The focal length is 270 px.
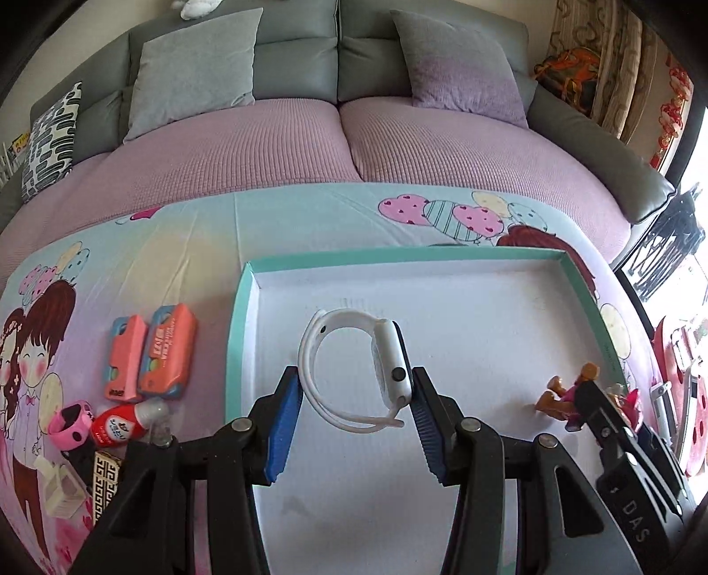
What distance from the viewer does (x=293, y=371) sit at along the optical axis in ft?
0.369

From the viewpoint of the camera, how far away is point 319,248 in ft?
0.755

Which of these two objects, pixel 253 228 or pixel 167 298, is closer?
pixel 167 298

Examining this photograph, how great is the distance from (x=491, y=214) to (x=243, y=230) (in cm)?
27.4

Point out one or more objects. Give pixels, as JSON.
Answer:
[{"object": "grey sofa", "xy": [336, 53]}]

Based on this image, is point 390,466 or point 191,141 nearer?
point 390,466

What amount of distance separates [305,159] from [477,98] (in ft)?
1.891

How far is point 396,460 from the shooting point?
14.0 centimetres

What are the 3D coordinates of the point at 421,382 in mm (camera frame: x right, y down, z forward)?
(26, 30, 99)

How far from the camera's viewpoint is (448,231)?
251 millimetres

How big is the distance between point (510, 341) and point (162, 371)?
25.3 centimetres

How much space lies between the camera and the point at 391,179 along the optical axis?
36.6 centimetres

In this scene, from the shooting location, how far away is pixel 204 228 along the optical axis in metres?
0.243

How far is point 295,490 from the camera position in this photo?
0.128 metres

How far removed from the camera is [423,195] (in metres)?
0.291

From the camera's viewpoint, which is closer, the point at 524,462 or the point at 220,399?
the point at 524,462

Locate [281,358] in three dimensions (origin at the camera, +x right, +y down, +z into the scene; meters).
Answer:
(-0.047, 0.035, 0.173)

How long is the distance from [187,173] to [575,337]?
1.756 ft
